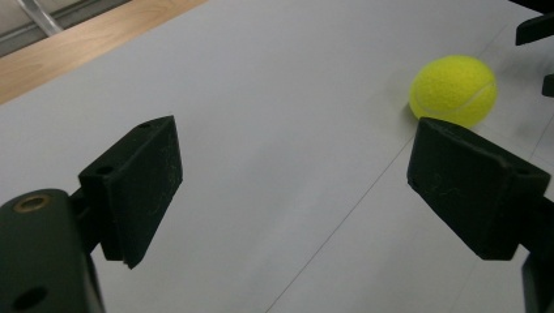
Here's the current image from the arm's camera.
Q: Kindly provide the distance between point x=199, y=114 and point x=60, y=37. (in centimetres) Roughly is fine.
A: 24 cm
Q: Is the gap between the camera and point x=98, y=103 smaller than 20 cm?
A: No
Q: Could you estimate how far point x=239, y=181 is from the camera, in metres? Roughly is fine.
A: 0.23 m
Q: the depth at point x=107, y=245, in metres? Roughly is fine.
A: 0.07 m
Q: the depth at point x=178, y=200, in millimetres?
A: 224 mm
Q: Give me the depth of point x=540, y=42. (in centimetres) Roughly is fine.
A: 36 cm
